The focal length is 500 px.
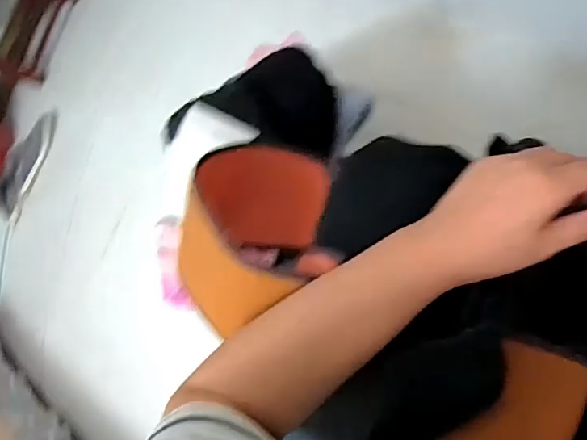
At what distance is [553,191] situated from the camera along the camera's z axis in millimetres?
265

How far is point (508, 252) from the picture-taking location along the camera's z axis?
0.270 metres

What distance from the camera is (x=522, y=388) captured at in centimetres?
32.7

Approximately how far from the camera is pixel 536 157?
0.276 m

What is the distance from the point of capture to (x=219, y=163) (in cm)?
49.8

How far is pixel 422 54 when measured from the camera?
833 mm

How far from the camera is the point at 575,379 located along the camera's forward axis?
12.49 inches
